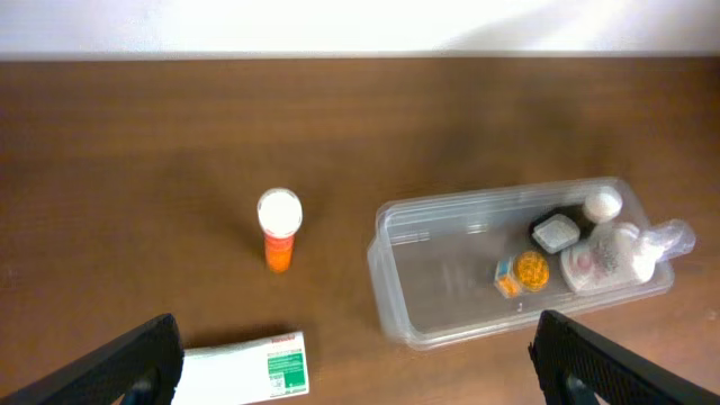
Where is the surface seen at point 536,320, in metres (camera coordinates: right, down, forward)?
(0.166, 0.111, 0.345)

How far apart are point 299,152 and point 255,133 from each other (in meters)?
0.062

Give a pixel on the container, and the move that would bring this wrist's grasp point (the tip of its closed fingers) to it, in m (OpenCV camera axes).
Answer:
(450, 304), offset (0.106, 0.086, 0.336)

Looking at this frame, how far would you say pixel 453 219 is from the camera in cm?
42.1

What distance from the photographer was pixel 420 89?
565 millimetres

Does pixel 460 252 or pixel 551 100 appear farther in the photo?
pixel 551 100

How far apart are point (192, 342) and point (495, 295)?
34.5cm

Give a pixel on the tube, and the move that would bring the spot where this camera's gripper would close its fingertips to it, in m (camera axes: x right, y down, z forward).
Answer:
(279,225), offset (-0.063, -0.016, 0.193)

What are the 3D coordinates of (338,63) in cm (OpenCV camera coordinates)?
(-3.5, -21.2, 55.4)

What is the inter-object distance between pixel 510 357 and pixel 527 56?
51.3 cm

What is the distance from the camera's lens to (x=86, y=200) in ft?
1.308

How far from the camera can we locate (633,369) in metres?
0.064

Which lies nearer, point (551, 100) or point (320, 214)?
point (320, 214)

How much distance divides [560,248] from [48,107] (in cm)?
65.5

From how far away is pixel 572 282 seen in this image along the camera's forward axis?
468 millimetres

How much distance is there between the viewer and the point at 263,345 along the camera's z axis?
1.139 ft

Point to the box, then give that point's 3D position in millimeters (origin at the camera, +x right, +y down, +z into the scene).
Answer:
(243, 366), at (-109, 150, 335)

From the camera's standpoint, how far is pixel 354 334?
1.302 feet

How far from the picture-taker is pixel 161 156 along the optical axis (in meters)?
0.437

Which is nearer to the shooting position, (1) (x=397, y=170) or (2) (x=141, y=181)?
(2) (x=141, y=181)
